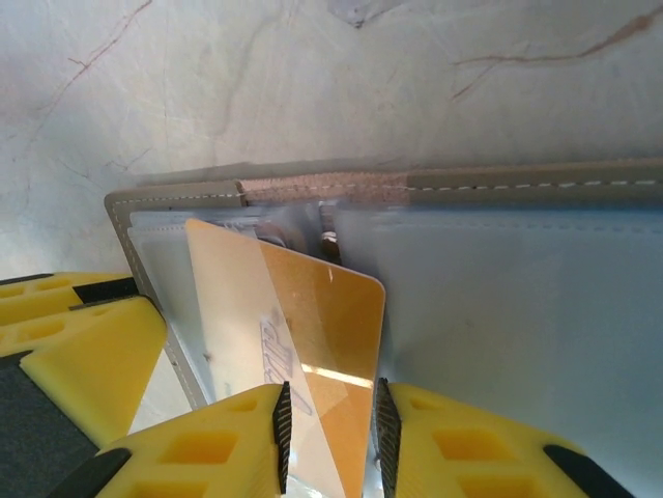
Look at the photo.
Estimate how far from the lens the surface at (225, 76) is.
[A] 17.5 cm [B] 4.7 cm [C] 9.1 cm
[C] 9.1 cm
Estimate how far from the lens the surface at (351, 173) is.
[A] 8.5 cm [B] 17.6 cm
[A] 8.5 cm
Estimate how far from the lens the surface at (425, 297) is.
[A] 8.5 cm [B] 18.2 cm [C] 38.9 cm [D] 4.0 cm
[A] 8.5 cm
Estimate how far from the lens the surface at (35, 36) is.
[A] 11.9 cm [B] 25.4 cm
[A] 11.9 cm
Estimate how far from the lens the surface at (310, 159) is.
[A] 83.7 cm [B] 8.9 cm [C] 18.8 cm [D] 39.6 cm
[B] 8.9 cm
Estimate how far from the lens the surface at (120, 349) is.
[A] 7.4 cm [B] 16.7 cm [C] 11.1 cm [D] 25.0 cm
[C] 11.1 cm
